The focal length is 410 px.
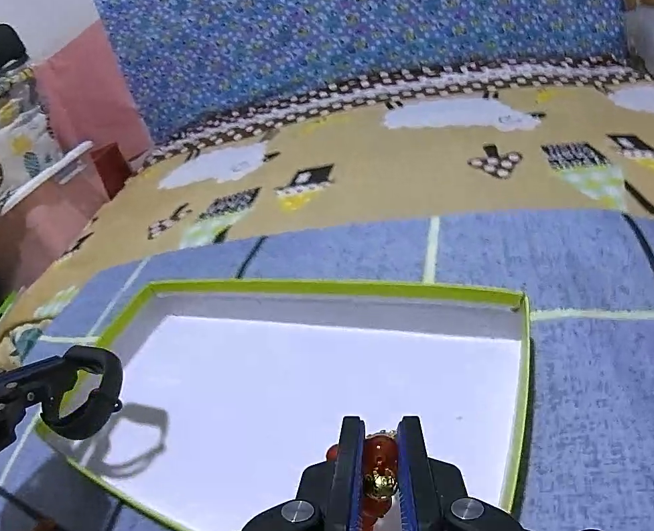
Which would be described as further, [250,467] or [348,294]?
[348,294]

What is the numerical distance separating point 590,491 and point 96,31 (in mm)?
1760

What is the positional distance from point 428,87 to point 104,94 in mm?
1178

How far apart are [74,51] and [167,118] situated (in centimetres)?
53.0

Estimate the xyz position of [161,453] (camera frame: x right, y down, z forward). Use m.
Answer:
(-0.099, 0.105, 0.209)

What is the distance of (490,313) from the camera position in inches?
7.87

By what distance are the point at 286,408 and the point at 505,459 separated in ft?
0.382

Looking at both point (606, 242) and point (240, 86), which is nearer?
point (606, 242)

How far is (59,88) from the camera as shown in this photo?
1.315 metres

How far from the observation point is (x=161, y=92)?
1.329 m

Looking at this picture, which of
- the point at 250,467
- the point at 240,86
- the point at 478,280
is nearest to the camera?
the point at 250,467

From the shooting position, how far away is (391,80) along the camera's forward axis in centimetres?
115.1

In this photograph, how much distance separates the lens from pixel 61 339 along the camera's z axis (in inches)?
14.38

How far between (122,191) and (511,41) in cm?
122.0

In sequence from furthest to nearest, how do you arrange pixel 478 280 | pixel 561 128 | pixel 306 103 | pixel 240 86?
pixel 240 86
pixel 306 103
pixel 561 128
pixel 478 280

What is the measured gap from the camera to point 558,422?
0.507 ft

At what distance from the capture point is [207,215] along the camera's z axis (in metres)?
0.670

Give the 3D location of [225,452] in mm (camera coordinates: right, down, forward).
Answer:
(-56, 97, 199)

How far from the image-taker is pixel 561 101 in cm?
75.9

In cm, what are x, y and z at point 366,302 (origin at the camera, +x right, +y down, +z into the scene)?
(2.2, 2.1, 23.3)

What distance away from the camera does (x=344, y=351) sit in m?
0.233

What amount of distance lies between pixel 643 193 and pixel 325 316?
43.1cm
